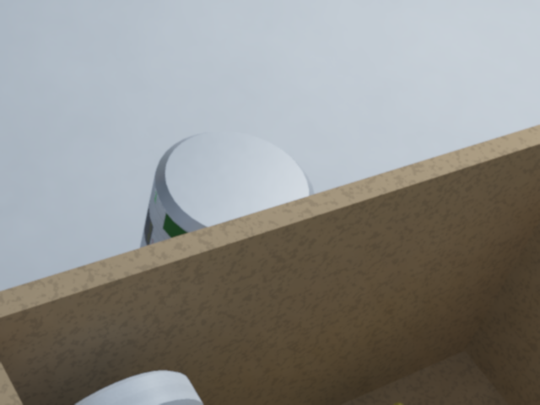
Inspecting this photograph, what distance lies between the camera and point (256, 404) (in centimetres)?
49.8

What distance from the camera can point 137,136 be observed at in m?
0.662

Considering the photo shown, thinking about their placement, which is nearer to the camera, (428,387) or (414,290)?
(414,290)

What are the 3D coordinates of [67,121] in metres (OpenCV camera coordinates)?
(-0.121, -0.049, 0.658)

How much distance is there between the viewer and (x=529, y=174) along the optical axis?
480 millimetres

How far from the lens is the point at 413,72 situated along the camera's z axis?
768 mm

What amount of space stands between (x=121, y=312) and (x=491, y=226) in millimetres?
195

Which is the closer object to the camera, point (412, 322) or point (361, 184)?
point (361, 184)

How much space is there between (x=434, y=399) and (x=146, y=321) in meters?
0.227

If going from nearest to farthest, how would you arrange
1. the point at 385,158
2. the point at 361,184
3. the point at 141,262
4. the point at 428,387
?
the point at 141,262, the point at 361,184, the point at 428,387, the point at 385,158

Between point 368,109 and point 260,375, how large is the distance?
0.966 ft

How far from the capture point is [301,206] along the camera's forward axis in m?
0.407

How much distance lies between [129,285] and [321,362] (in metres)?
0.157

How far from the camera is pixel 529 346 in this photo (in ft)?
1.816

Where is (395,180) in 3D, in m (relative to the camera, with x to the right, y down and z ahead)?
(0.049, -0.009, 0.428)

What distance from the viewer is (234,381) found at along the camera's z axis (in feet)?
1.537

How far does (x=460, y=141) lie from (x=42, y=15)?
0.287 metres

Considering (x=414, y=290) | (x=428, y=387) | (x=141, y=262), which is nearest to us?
(x=141, y=262)

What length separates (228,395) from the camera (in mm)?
474

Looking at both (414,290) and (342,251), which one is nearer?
(342,251)

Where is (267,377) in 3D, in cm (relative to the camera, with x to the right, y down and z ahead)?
(-0.1, 7.7, 48.4)

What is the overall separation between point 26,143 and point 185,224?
0.199m

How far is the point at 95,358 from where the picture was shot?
0.392m
